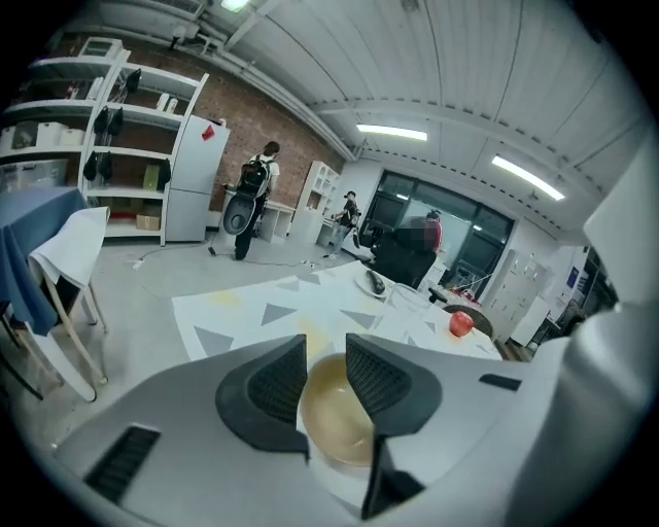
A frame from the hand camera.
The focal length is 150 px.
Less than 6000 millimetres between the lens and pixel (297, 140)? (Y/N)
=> Y
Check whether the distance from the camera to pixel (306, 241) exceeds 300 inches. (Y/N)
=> N
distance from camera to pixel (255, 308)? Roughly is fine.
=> 25 centimetres
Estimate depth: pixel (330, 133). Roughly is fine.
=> 275 centimetres
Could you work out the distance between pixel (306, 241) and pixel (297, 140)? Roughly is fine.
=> 220 centimetres
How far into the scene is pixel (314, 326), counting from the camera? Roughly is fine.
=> 26 centimetres
